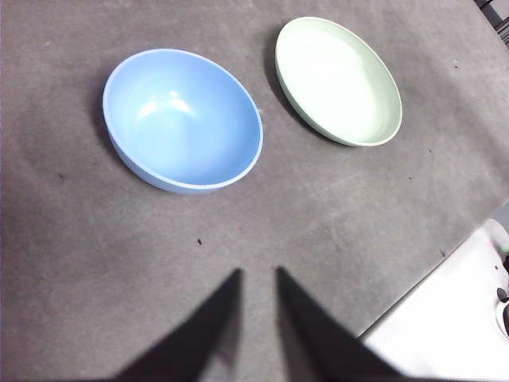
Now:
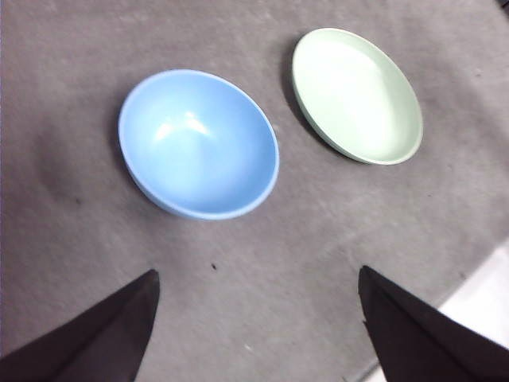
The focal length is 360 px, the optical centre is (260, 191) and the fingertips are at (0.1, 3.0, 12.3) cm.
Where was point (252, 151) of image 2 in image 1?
[236, 130]
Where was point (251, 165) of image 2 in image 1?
[236, 143]
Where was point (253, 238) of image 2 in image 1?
[238, 215]
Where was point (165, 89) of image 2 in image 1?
[149, 67]
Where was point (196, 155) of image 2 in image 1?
[180, 133]
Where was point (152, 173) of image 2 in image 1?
[137, 148]
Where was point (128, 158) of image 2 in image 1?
[113, 132]
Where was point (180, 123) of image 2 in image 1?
[164, 102]
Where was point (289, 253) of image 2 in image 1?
[274, 230]
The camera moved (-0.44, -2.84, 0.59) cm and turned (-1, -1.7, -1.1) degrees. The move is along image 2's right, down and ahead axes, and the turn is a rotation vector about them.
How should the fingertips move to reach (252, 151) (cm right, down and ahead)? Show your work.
Match in image 1: (236, 130)
Lens distortion: small
With the camera's turn undone = (236, 130) rotated by (1, 1.7, 1.1) degrees = (248, 123)
Parallax in y = 123 - 151 = -28 px
Pixels from centre = 123 - 191 = -68 px
Depth = (focal length * move down - pixels from centre * move ahead) / parallax = (360 * (-2.84) - (-68) * 0.59) / (-28) = (-1022.4 - (-40.12)) / (-28) = -982.28 / (-28) = 35.1 cm
Right of the camera = (x - centre x) * depth / focal length = (252 - 260) * 35.1 / 360 = -0.8 cm
Down from the camera = (y - centre y) * depth / focal length = (151 - 191) * 35.1 / 360 = -3.9 cm
Offset = (right, down, depth) - fingertips = (-0.8, -3.9, 35.1) - (0.1, 3.0, 12.3) = (-0.9, -6.9, 22.8) cm
Between the fingers? no
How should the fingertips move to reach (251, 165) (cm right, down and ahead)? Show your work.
Match in image 1: (236, 143)
Lens distortion: small
With the camera's turn undone = (236, 143) rotated by (1, 1.7, 1.1) degrees = (248, 136)
Parallax in y = 136 - 165 = -29 px
Pixels from centre = 136 - 191 = -55 px
Depth = (focal length * move down - pixels from centre * move ahead) / parallax = (360 * (-2.84) - (-55) * 0.59) / (-29) = (-1022.4 - (-32.45)) / (-29) = -989.95 / (-29) = 34.1 cm
Right of the camera = (x - centre x) * depth / focal length = (251 - 260) * 34.1 / 360 = -0.9 cm
Down from the camera = (y - centre y) * depth / focal length = (165 - 191) * 34.1 / 360 = -2.5 cm
Offset = (right, down, depth) - fingertips = (-0.9, -2.5, 34.1) - (0.1, 3.0, 12.3) = (-1.0, -5.5, 21.8) cm
Between the fingers? no
